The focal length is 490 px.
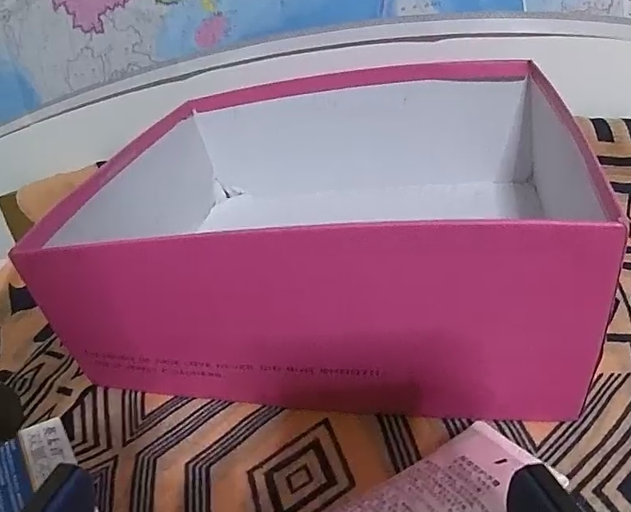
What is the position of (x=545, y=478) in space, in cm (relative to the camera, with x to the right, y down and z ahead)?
(5.0, 4.6, 8.9)

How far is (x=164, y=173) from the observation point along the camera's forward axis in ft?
1.261

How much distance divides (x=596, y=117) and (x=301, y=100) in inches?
9.85

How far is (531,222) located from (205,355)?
162mm

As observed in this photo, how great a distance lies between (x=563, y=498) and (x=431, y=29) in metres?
0.378

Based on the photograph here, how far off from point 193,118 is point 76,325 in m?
0.237

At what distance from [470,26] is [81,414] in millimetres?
405

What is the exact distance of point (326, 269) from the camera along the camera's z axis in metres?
0.182

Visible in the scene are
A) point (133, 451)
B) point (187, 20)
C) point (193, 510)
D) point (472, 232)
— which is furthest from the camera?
point (187, 20)

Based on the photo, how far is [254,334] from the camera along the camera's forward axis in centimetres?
21.4

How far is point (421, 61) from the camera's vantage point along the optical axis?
0.390 meters

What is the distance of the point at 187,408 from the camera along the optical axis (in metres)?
0.256

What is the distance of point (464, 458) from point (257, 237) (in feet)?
0.378

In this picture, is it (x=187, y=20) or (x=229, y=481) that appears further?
(x=187, y=20)

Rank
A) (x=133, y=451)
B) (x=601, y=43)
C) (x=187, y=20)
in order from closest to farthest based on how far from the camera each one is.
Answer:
(x=133, y=451) → (x=601, y=43) → (x=187, y=20)

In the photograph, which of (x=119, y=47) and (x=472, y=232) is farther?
(x=119, y=47)

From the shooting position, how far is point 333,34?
1.307 feet

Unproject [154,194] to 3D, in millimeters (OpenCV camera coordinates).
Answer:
(-125, -51, 371)

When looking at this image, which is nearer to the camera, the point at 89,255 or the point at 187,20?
the point at 89,255

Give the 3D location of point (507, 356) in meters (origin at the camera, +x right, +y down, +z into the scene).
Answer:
(0.078, 0.039, 0.185)

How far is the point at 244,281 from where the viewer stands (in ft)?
0.645

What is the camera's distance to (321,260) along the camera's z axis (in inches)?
7.11

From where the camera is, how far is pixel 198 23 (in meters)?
0.422
